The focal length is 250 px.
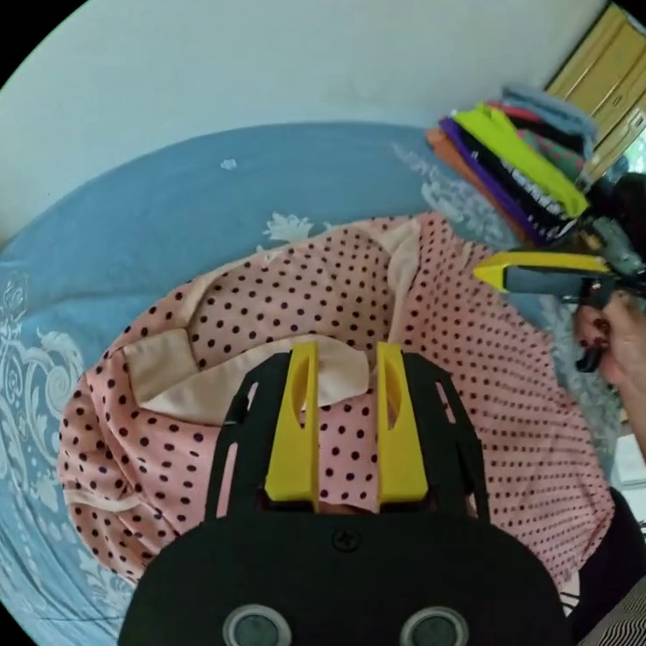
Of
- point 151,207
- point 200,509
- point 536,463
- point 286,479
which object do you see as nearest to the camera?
point 286,479

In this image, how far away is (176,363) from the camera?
0.727 feet

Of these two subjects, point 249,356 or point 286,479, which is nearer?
point 286,479

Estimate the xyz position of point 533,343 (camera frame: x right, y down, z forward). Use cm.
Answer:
(35.0, 2.4, 31.6)

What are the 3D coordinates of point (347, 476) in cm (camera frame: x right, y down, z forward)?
(2.2, 15.2, 21.3)

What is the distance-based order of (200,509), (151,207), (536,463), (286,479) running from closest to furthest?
(286,479)
(200,509)
(536,463)
(151,207)

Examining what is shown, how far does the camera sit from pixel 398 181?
1.599 ft

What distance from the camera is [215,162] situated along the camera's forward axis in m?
0.395

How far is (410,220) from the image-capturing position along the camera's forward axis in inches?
15.12

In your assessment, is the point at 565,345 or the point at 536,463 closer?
the point at 536,463

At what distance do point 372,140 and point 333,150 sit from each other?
0.578 ft

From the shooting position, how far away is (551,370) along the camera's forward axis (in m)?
0.308

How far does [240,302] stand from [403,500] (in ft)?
0.864

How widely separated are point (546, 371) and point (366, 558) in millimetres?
463

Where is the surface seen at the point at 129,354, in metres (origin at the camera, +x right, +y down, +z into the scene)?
(-0.186, 0.024, 0.193)

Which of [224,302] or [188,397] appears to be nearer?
[188,397]

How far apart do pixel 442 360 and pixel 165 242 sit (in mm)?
405

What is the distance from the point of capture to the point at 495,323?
32.3 cm

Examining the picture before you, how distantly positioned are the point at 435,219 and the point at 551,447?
42.8 cm

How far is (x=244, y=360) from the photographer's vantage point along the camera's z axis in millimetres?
254

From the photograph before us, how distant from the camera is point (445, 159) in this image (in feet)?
2.051

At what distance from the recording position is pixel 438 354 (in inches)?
11.19

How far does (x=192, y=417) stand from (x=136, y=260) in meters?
0.231
